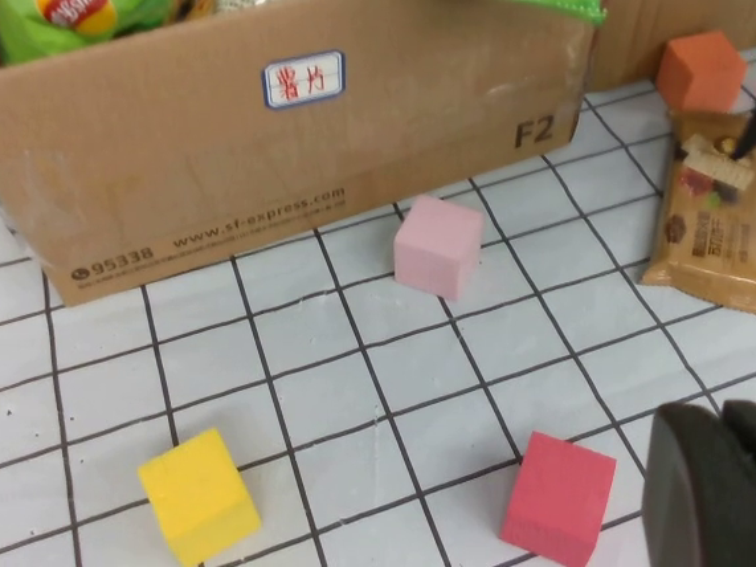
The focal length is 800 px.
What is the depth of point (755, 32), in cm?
54.0
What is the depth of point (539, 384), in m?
0.390
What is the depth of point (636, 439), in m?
0.372
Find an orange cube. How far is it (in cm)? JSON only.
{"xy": [699, 70], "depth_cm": 48.2}
